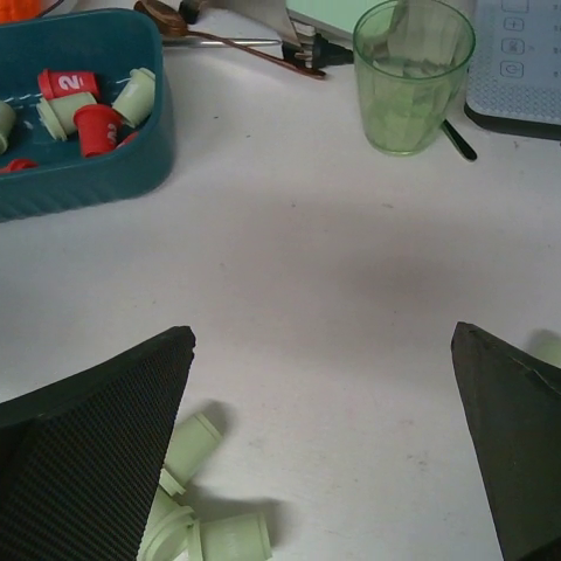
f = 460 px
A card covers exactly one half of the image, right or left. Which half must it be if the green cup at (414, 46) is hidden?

Right.

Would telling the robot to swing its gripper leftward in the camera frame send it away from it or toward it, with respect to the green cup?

Away from it.

